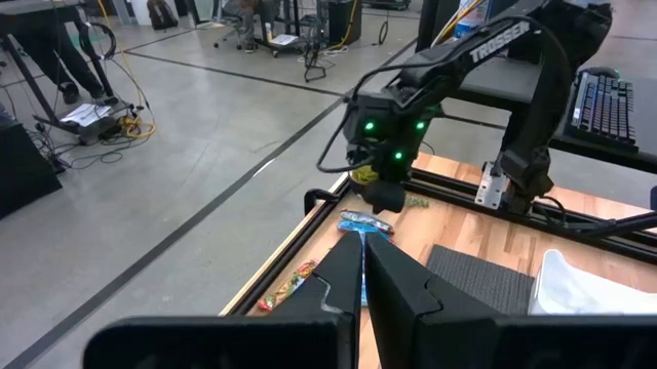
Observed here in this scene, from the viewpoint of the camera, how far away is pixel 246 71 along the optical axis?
3.870 m

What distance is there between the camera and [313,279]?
7.2cm

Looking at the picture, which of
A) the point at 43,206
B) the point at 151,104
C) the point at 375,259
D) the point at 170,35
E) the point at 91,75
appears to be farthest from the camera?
the point at 170,35

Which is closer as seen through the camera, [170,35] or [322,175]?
[322,175]

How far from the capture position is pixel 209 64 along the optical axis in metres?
4.137

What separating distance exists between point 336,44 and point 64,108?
315.1cm

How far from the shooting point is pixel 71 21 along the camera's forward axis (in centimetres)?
240.1

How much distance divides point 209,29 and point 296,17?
5.956ft

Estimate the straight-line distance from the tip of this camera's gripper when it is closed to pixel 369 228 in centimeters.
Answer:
58.5

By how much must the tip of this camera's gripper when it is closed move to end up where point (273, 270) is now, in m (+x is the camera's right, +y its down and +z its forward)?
(-0.118, 0.136, 0.512)

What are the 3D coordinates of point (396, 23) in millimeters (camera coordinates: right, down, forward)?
(1030, -2591, 5204)

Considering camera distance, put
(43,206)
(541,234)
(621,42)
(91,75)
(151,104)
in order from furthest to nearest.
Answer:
(621,42) > (151,104) > (91,75) > (43,206) > (541,234)

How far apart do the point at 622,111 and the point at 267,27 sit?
169.04 inches

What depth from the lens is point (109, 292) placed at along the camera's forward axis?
160.4 centimetres

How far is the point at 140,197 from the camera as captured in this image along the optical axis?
2171 millimetres

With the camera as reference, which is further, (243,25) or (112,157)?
(243,25)

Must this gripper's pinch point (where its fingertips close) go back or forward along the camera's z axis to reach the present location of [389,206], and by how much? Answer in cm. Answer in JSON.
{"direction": "forward", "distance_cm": 40.7}

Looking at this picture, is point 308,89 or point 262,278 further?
point 308,89

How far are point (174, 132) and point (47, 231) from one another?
118.6 centimetres

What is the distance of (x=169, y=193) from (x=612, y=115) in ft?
7.411

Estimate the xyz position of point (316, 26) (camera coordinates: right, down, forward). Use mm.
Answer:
(-184, -2028, 4156)

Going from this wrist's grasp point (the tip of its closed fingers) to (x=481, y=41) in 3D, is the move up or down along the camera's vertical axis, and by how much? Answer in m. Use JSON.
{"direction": "up", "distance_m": 0.223}

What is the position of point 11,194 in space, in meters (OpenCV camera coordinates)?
(-1.991, 0.043, 2.050)

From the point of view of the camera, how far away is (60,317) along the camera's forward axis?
151.1cm

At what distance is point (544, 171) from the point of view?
2.107 feet

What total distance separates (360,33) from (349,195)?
4628 mm

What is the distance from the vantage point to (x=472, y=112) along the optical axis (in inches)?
116.45
